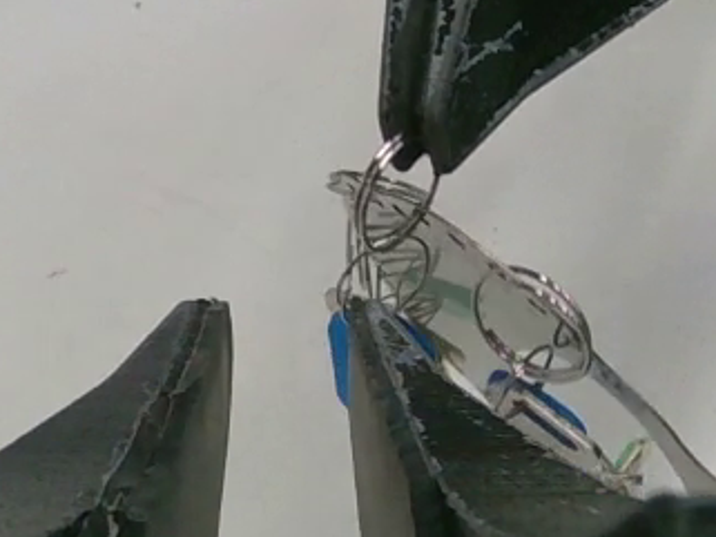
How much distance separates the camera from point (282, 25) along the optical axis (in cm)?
64.1

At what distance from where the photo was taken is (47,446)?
0.087m

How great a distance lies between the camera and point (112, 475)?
0.263 ft

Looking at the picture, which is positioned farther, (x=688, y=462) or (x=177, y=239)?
(x=177, y=239)

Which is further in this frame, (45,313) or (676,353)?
(45,313)

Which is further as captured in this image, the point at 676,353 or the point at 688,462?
the point at 676,353

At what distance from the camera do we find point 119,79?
2.146 feet

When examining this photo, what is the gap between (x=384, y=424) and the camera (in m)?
0.098

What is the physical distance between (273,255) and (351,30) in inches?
6.79

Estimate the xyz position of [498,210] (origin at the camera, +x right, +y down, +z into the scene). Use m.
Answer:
(0.073, -0.031, 0.518)

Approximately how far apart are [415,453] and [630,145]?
0.460 meters

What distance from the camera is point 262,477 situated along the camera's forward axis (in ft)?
1.553

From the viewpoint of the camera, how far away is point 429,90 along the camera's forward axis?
6.32 inches

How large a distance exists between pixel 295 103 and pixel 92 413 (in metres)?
0.516

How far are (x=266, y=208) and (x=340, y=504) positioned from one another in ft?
0.601

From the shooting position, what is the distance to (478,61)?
166mm

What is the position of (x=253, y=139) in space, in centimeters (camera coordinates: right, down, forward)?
(-6.6, -8.0, 59.2)

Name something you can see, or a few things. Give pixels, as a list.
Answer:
- ring (576, 324)
- blue-headed keys (529, 404)
